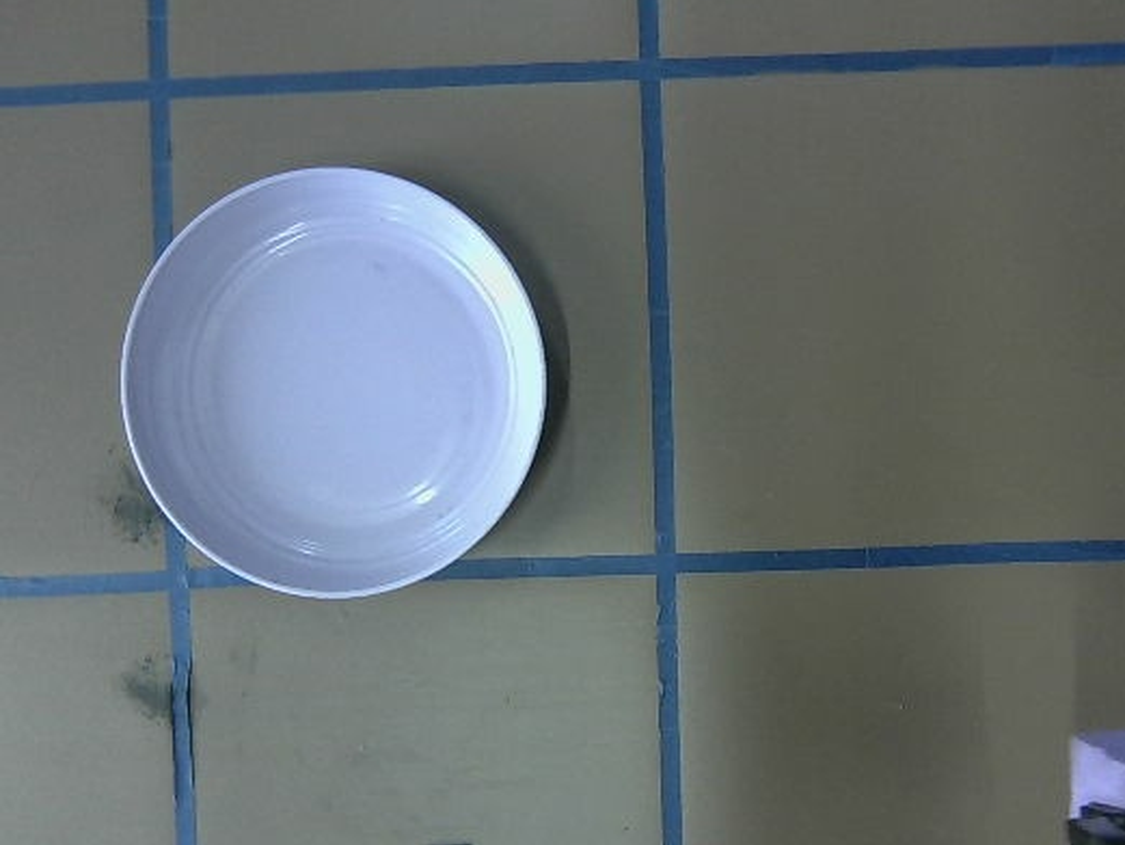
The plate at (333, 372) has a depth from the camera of 48.4 centimeters.
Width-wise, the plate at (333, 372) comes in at 19.7 centimeters.
